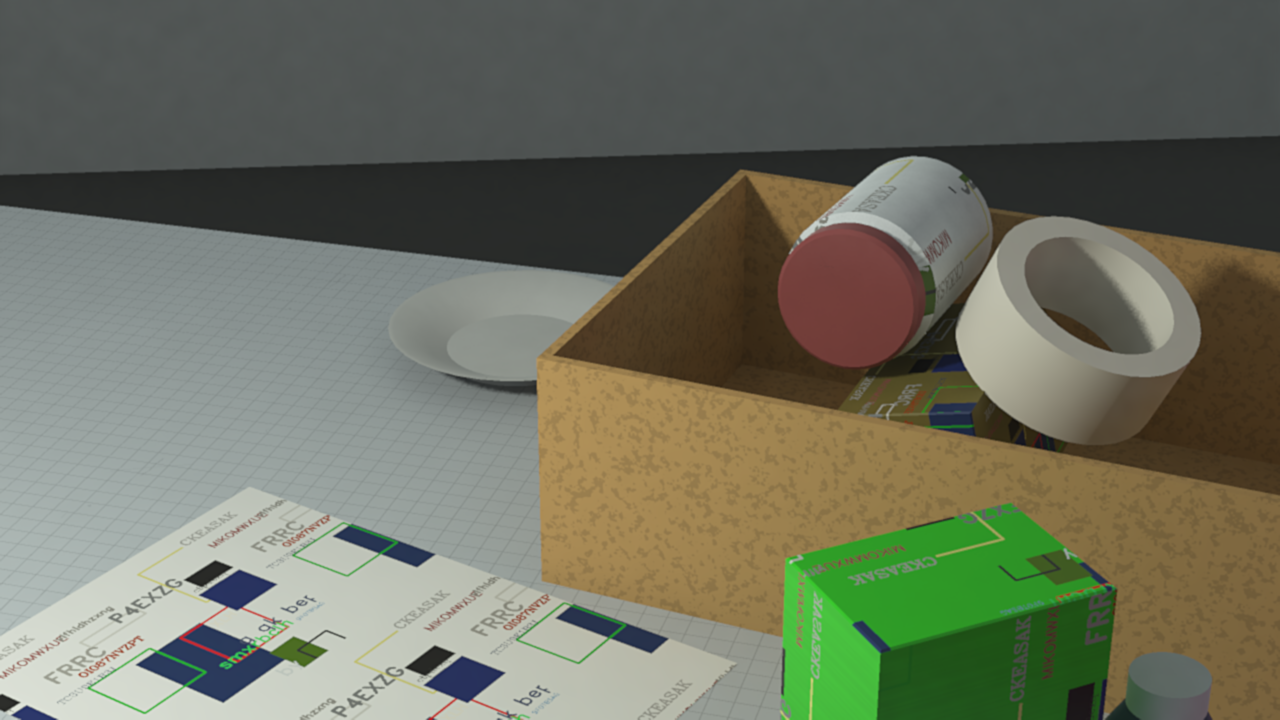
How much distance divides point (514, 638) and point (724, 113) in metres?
2.611

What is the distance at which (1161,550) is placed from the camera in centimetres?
93.0

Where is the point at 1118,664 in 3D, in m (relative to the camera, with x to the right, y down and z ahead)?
(0.207, 0.132, 0.961)

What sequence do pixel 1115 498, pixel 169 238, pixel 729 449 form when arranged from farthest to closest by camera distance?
pixel 169 238, pixel 729 449, pixel 1115 498

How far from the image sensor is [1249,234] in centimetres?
329.8

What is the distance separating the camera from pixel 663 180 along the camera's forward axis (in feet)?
11.469

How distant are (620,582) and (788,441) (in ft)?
0.407

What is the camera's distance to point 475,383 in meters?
1.262

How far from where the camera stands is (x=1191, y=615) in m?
0.936

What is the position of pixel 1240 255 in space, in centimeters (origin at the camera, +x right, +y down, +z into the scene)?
(30.6, -5.3, 113.1)

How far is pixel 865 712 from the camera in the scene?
74.8cm

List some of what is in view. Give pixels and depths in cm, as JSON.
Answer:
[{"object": "plate", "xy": [492, 322], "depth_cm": 132.6}]

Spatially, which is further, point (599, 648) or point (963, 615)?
point (599, 648)

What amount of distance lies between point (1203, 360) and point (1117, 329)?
0.103 metres

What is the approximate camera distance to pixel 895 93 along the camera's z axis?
141.18 inches

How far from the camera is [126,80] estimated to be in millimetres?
3469

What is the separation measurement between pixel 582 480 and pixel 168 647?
20.5 cm

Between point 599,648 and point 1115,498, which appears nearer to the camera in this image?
point 1115,498
